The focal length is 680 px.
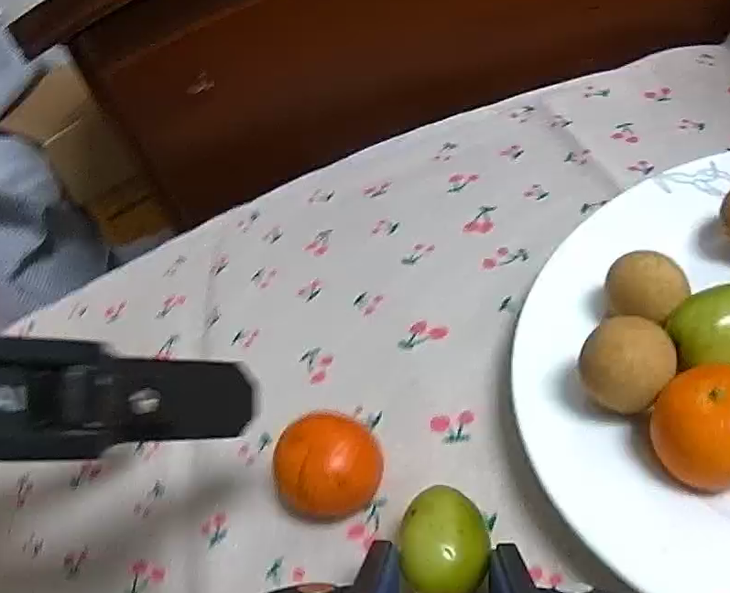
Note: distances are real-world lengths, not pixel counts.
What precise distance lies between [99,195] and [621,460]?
54.8 cm

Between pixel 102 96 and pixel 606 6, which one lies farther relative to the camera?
pixel 102 96

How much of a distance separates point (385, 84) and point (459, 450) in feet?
0.846

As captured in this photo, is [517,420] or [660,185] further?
[660,185]

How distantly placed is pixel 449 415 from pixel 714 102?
220mm

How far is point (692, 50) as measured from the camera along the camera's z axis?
1.081 ft

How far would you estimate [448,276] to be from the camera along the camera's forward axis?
270 mm

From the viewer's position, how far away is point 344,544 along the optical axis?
0.634 feet

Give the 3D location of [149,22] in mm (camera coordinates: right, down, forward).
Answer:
(-130, -166, 371)

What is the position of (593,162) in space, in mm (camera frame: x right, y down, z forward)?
(101, -63, 292)

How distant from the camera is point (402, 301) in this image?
26.8 cm

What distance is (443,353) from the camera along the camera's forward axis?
0.238m

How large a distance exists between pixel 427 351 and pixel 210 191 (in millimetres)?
255

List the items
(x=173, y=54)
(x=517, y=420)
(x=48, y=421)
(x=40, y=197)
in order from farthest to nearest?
1. (x=40, y=197)
2. (x=173, y=54)
3. (x=517, y=420)
4. (x=48, y=421)

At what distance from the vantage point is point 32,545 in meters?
0.248

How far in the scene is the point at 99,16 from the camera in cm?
35.6

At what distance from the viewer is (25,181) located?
1.854 ft

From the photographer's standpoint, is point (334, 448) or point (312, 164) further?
point (312, 164)

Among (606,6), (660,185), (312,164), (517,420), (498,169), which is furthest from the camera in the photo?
(312,164)

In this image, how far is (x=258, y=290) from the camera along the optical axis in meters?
0.313

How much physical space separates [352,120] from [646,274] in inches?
10.15

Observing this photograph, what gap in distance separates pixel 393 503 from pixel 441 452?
2.2cm

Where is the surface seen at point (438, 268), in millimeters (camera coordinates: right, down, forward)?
(29, -11, 276)
